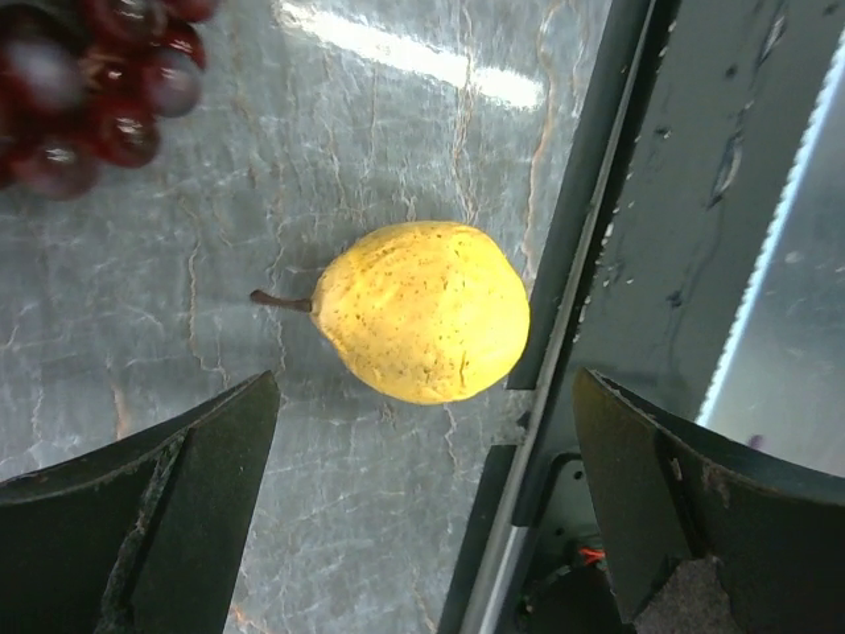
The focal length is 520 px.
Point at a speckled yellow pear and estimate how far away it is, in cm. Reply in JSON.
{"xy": [420, 307], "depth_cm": 17.6}
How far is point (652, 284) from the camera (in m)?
0.292
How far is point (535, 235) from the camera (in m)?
0.259
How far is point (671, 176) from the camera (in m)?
0.275
